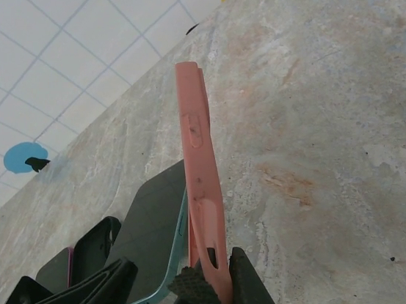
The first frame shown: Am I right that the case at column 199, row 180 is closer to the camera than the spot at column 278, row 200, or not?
yep
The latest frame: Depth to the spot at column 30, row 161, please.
About 54.9 centimeters.
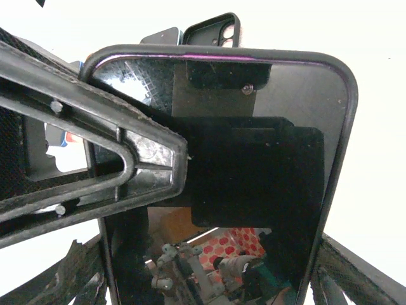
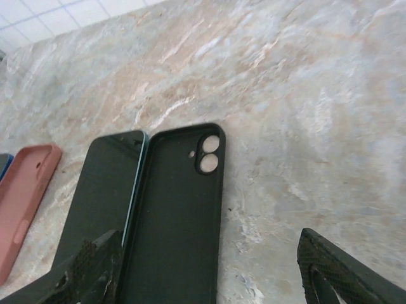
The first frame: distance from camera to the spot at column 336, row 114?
Estimated at 20.5 centimeters.
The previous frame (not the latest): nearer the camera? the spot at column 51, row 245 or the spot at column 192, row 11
The spot at column 192, row 11 is the nearer one.
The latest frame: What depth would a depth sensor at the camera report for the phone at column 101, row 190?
The depth is 22.1 centimeters.
